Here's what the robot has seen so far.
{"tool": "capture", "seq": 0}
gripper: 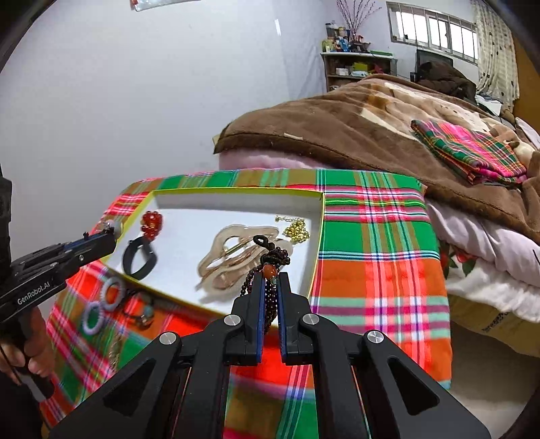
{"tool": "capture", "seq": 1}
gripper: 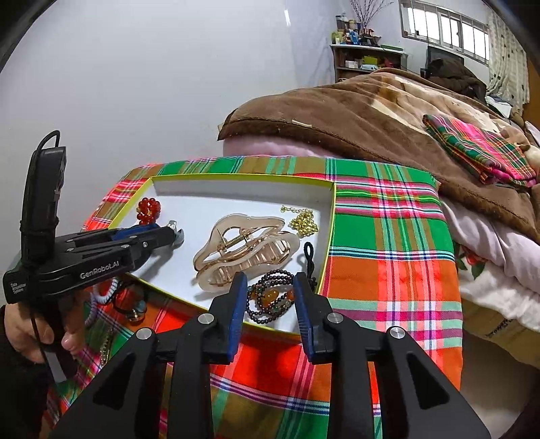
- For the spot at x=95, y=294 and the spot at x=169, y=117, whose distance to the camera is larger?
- the spot at x=169, y=117
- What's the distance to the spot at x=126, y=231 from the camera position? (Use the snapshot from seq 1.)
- 7.1 inches
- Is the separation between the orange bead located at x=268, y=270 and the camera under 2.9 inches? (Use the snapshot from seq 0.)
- no
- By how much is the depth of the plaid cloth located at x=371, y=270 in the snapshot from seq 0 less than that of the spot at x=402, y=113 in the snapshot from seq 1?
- 9.9 inches
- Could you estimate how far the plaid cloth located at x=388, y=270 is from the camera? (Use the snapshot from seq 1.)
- 6.2 inches
